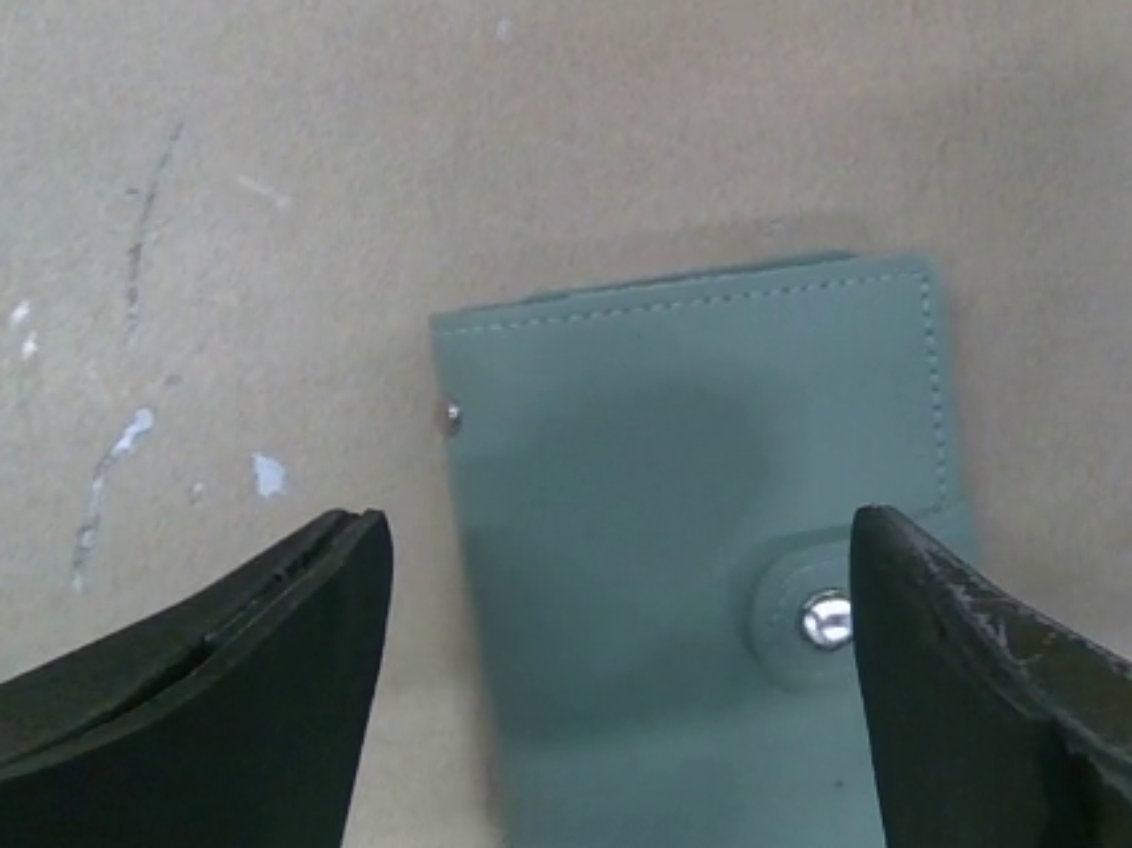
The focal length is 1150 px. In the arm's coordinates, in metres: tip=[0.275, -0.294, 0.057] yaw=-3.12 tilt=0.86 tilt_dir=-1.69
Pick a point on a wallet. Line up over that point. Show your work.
Wallet: pixel (694, 413)
Spot straight below the gripper: (597, 511)
Error right in the picture ≈ 0.014 m
Error up in the picture ≈ 0.015 m
Picture right, in the arm's axes = (cos(yaw), sin(yaw)) = (cos(-3.12), sin(-3.12)) = (-1.000, -0.022)
Picture up, in the arm's axes = (-sin(yaw), cos(yaw)) = (0.022, -1.000)
Move = error right × picture right + error up × picture up = 0.014 × (-1.000, -0.022) + 0.015 × (0.022, -1.000) = (-0.014, -0.015) m
Goal = tip + move = (0.275, -0.294) + (-0.014, -0.015) = (0.261, -0.309) m
Distance to move = √((-0.014)² + (-0.015)²) = 0.021 m
Lined up before moving (within 0.02 m)? 0.021 ≥ 0.02, so no
